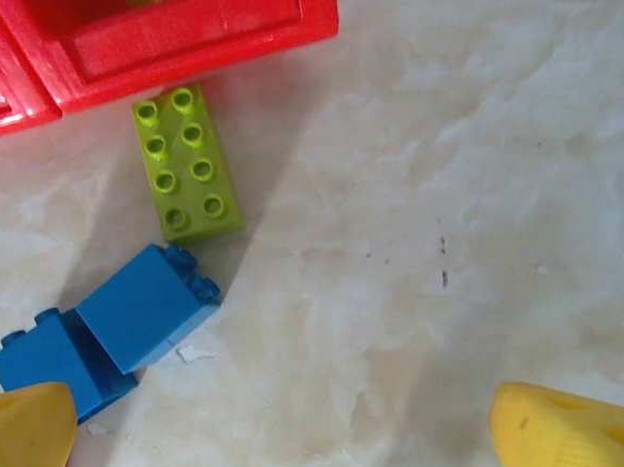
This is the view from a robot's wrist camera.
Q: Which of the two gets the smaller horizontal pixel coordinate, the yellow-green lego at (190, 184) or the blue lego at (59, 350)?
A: the blue lego
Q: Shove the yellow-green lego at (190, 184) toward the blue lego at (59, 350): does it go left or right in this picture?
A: left
